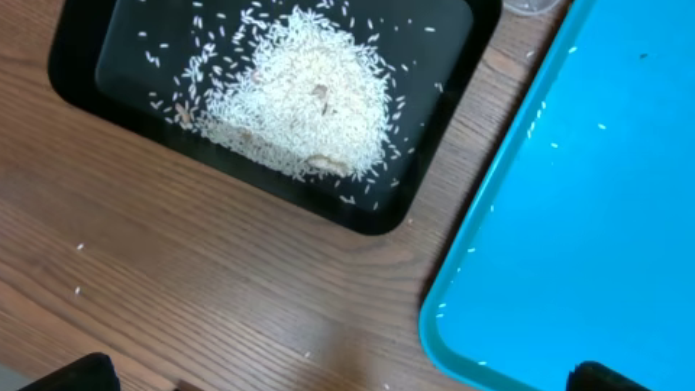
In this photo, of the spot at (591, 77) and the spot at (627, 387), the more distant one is the spot at (591, 77).
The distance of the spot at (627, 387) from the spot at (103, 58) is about 38.7 cm.
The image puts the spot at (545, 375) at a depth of 37.0 cm.
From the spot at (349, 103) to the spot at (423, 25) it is 7.5 cm.
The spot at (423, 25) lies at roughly 33.5 cm from the camera.
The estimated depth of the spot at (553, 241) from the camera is 35.3 cm.
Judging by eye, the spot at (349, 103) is 34.5 cm from the camera.
